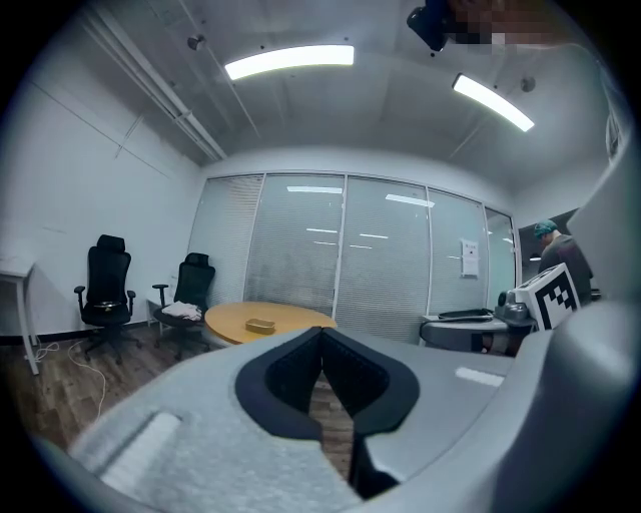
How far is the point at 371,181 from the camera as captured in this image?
1778 mm

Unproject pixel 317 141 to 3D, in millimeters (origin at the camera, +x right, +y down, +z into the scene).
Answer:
(-31, -1662, 1928)

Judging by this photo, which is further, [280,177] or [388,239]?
[280,177]

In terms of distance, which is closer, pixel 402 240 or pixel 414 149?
pixel 402 240

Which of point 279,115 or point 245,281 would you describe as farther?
point 279,115

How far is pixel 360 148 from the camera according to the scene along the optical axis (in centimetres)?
185.6

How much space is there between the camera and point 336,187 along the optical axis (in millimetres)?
1805

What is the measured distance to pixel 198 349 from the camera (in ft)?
4.335

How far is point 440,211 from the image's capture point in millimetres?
1649

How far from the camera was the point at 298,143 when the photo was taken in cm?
195.1

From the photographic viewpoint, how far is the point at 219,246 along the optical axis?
182.5cm

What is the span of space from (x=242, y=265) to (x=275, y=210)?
797 millimetres

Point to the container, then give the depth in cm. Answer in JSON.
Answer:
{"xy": [261, 326], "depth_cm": 85.9}

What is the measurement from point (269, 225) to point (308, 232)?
50.5 centimetres

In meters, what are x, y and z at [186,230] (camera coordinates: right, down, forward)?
(-2.056, -0.362, 1.876)

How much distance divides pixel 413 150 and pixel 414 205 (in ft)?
3.133

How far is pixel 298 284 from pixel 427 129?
3.180 metres

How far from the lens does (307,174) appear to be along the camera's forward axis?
1.864 meters
